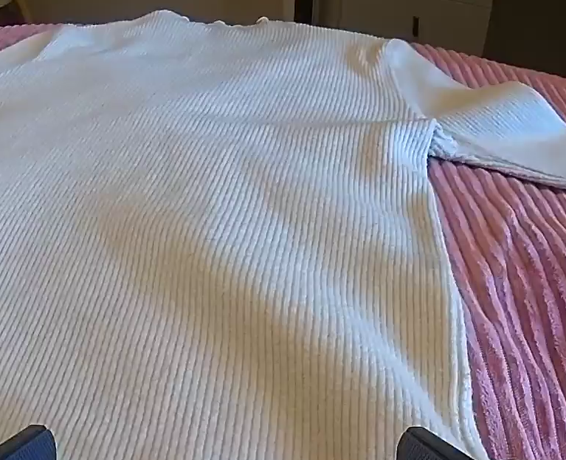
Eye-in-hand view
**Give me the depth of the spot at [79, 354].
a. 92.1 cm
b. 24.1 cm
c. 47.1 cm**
b.

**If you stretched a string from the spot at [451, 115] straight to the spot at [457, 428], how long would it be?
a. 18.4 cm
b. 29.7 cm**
b.

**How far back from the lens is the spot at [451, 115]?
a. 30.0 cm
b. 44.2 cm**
b.

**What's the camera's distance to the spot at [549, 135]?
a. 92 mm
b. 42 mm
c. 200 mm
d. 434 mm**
d.

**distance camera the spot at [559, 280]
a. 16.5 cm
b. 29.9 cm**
b.

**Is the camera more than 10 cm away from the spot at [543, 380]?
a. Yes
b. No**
a.

